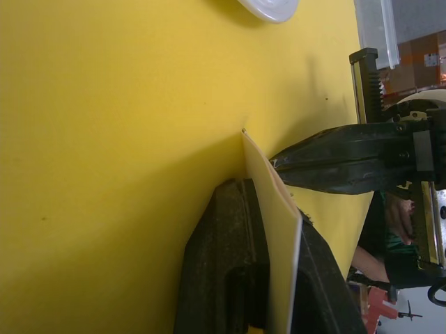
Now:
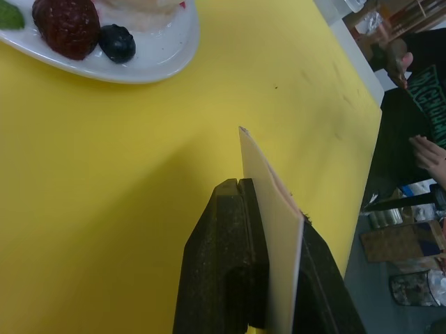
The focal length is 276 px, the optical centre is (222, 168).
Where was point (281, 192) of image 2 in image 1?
on the gripper
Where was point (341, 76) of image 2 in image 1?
hidden
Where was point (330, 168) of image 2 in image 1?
hidden
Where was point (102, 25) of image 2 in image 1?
out of view
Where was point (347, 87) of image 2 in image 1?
hidden
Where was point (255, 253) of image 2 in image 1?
on the gripper
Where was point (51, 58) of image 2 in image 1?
out of view
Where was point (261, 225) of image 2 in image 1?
on the gripper
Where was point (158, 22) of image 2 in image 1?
out of view
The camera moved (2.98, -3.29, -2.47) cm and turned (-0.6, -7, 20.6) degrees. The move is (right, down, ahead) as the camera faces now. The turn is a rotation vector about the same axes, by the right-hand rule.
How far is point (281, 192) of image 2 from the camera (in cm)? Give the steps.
Match in image 1: it moves with the camera, so can't triangulate
Estimated depth ≈ 6.2 cm
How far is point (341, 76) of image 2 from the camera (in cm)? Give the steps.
Match in image 1: hidden, so can't triangulate
Estimated depth ≈ 34.1 cm
